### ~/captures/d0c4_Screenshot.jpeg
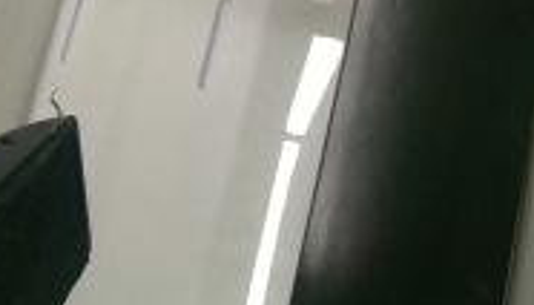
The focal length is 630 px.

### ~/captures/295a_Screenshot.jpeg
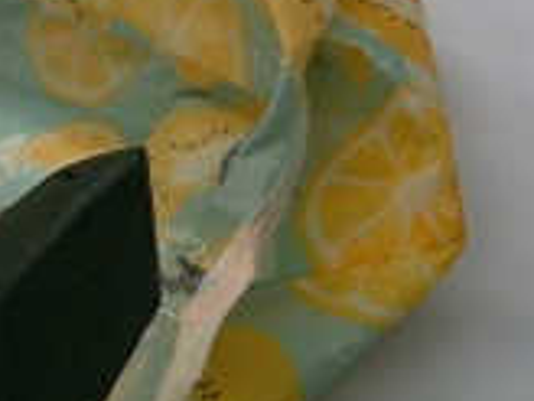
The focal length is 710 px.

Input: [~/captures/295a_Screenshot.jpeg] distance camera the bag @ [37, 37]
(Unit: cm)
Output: 24.3 centimeters.
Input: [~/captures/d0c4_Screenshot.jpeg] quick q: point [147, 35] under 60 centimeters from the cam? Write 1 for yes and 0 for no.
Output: 1
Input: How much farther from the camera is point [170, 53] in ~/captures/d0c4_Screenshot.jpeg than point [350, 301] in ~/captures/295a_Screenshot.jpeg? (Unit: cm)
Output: 9.8 centimeters.
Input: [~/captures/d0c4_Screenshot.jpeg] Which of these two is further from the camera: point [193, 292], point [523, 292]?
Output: Point [193, 292].
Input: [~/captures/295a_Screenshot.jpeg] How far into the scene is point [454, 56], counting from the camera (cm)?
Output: 21.8 centimeters.
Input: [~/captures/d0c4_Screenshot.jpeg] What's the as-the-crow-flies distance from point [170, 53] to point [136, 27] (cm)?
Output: 1.9 centimeters.
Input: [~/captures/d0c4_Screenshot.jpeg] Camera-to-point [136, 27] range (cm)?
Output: 24.8 centimeters.
